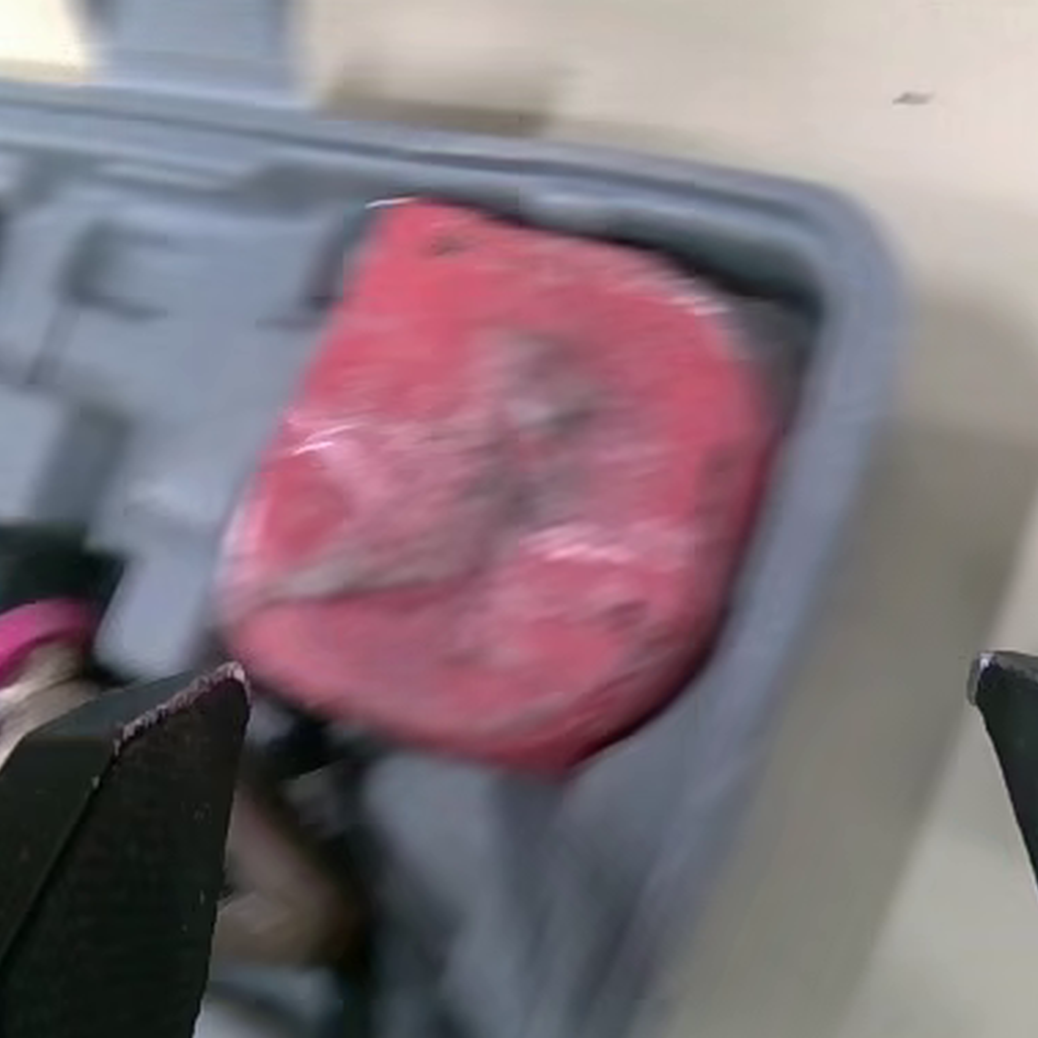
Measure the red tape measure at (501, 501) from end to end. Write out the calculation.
Real span ~ 5.6 cm
Edge pixels: (412, 741), (599, 243)
Apparent span = sqrt((599 - 412)**2 + (741 - 243)**2) = 532 px
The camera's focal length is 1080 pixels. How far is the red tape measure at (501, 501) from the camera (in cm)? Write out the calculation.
Depth = focal length * real span / apparent span = 1080 * 5.6 / 532 = 11.4 cm
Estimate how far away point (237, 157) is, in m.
0.145
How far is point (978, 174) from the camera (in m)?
0.110
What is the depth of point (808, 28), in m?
0.121
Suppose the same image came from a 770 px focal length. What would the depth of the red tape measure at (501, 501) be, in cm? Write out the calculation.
Depth = focal length * real span / apparent span = 770 * 5.6 / 532 = 8.1 cm
